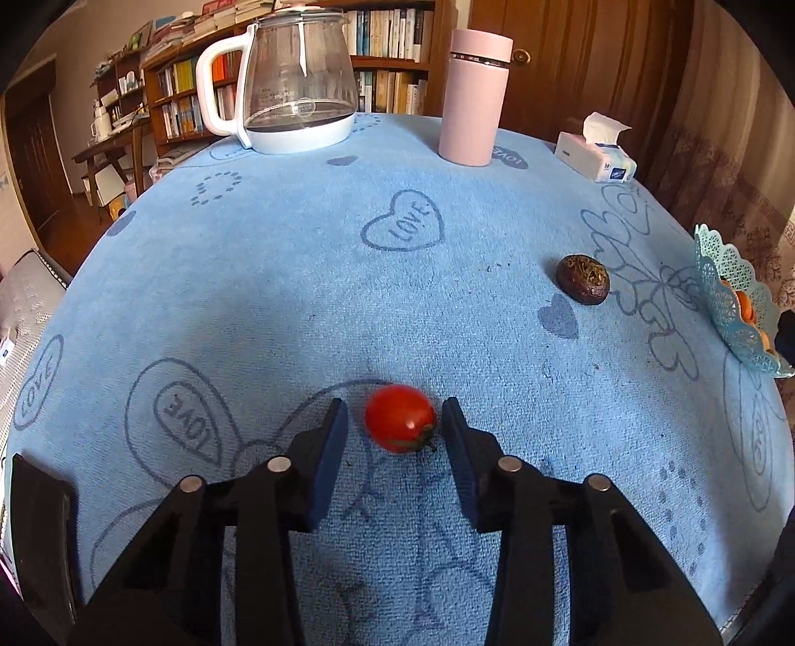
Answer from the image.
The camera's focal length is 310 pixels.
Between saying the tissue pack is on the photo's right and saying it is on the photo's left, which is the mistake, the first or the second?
the second
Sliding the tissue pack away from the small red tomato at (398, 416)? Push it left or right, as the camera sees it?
right
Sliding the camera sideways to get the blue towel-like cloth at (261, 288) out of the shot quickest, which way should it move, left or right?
right
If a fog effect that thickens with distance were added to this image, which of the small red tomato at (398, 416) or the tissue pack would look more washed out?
the tissue pack
